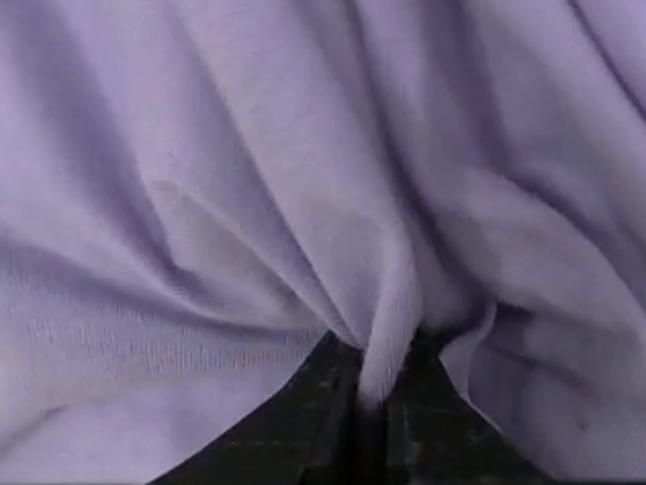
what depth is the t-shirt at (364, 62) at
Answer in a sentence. The z-distance from the camera to the t-shirt at (364, 62) is 120 millimeters.
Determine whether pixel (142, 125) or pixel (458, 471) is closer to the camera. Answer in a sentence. Between pixel (458, 471) and pixel (142, 125), the nearer to the camera turns out to be pixel (458, 471).
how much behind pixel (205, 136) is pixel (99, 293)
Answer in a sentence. From the viewpoint, pixel (99, 293) is farther than pixel (205, 136) by approximately 25 millimeters.
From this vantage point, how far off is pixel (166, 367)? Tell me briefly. The depth at pixel (166, 367) is 154 millimeters.
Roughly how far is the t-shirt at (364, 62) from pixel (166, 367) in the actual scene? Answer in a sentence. The distance of the t-shirt at (364, 62) from pixel (166, 367) is about 71 millimeters.
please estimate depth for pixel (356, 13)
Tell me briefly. Pixel (356, 13) has a depth from the camera of 119 millimeters.
